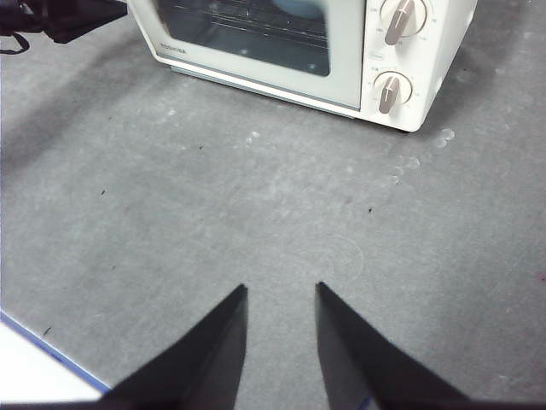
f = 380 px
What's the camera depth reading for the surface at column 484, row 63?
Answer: 482 mm
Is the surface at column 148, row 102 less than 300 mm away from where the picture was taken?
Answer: no
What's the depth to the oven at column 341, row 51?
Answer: 368 mm
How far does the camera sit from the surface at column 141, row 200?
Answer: 431 mm
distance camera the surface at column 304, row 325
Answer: 335 mm
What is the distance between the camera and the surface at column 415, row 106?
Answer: 374 mm
